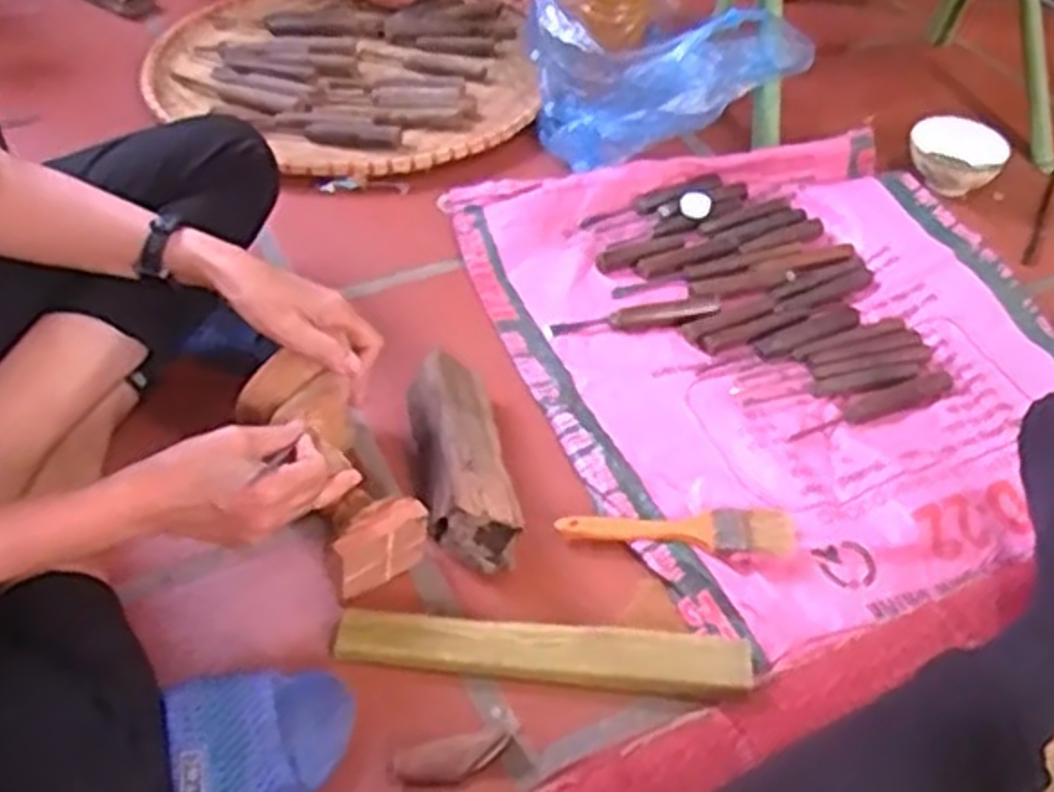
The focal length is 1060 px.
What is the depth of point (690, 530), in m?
0.807
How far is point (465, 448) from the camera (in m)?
0.798
